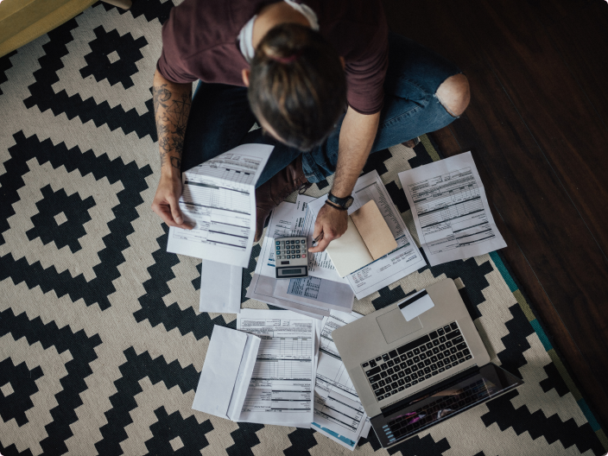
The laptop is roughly 0.35 m across.
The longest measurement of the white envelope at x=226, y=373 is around 0.24 m.
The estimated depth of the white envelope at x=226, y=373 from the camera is 1.33 m.
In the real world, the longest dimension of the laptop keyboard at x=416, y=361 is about 0.27 m.
